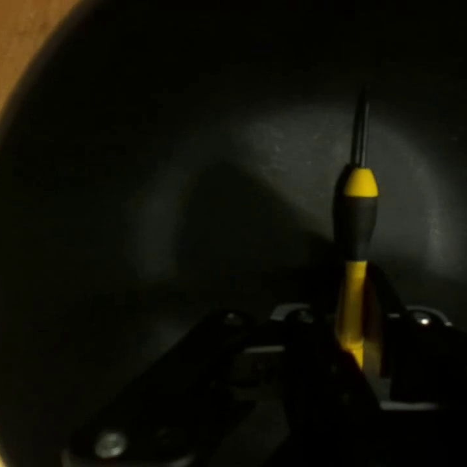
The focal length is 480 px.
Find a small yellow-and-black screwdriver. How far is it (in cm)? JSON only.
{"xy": [355, 209], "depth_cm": 15.5}
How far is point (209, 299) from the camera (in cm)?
16.1
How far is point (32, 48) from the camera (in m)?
0.144
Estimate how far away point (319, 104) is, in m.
0.151
